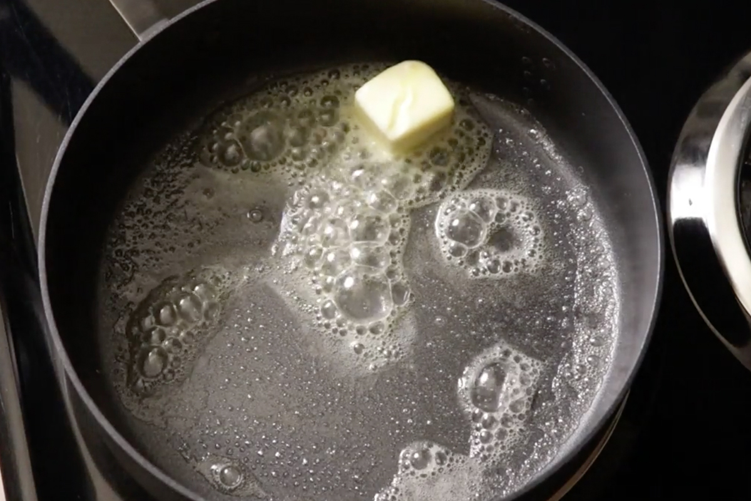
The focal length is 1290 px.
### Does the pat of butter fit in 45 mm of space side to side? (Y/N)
Y.

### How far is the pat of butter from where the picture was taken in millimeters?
387 mm.

